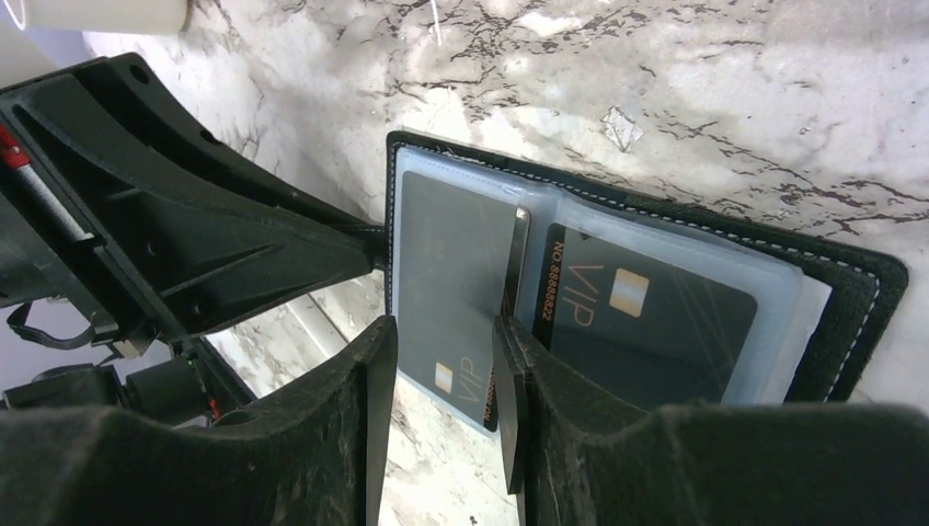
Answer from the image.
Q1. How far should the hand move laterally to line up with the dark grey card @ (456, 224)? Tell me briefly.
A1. 3 mm to the right or so.

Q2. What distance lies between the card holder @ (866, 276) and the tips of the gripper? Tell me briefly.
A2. Distance is 104 mm.

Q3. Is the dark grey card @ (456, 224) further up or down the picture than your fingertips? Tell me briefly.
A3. In the picture, the dark grey card @ (456, 224) appears further up.

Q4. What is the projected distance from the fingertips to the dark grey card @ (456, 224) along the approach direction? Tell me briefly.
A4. 31 mm more.

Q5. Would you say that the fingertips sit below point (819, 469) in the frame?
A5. No.

